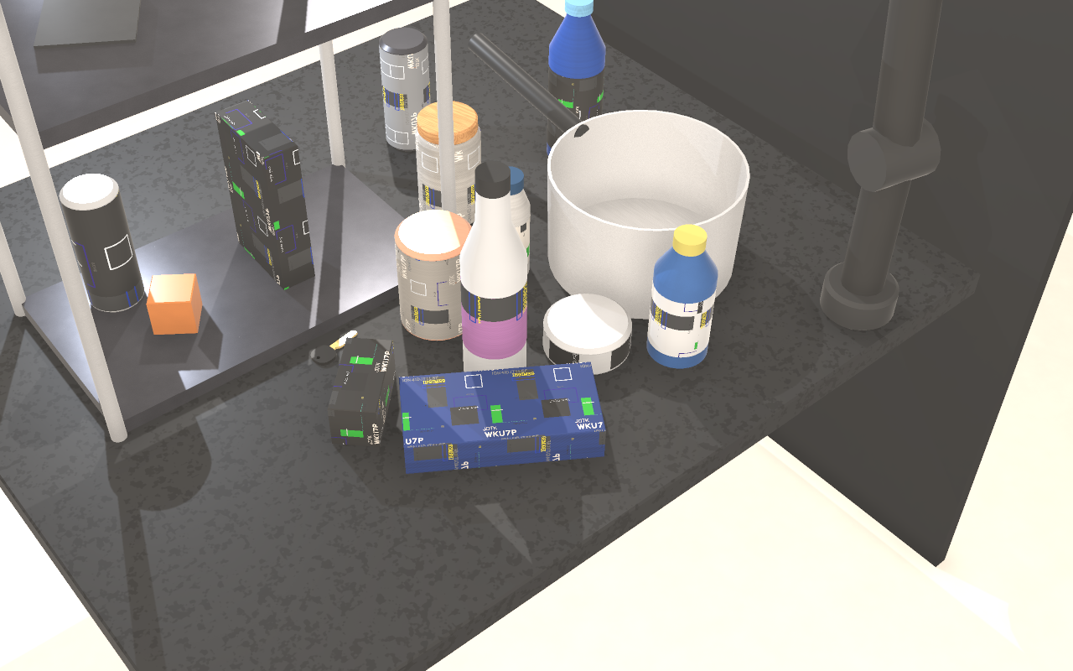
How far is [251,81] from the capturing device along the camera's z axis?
2708mm

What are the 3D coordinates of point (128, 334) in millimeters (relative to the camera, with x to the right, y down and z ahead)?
(-391, -1, 1276)

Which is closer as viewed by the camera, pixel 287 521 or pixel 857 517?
pixel 287 521

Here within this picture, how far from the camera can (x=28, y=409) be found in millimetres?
1224

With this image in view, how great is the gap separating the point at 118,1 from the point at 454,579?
55.7 centimetres

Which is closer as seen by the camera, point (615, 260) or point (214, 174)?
point (615, 260)

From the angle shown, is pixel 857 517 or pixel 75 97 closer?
pixel 75 97

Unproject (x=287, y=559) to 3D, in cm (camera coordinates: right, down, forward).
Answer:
(-20.7, 18.6, 110.5)

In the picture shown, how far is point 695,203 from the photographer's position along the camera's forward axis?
4.707 feet

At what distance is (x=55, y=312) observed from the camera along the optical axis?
129.6cm

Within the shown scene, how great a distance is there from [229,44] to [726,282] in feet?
1.820

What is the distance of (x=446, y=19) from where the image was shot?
1167mm

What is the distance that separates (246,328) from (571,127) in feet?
1.269

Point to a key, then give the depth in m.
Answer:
(329, 351), 1.279 m

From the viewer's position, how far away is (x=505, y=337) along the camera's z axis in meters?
1.206

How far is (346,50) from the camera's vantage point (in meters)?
1.677

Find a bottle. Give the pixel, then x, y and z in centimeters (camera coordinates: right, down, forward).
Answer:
(494,278), at (-3.7, -4.9, 115.5)

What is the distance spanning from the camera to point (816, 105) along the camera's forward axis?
163.4 cm

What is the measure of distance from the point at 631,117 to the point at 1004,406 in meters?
0.991
